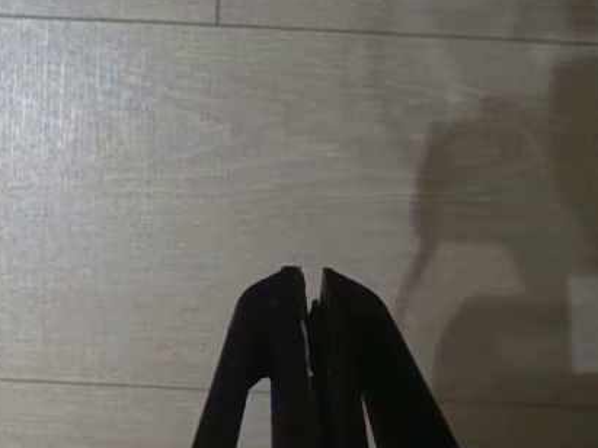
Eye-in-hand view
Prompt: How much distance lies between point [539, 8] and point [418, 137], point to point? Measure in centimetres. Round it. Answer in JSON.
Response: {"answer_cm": 9}

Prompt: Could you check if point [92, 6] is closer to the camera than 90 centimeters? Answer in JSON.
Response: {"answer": true}

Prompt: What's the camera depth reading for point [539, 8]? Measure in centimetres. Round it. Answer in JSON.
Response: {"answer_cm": 51}

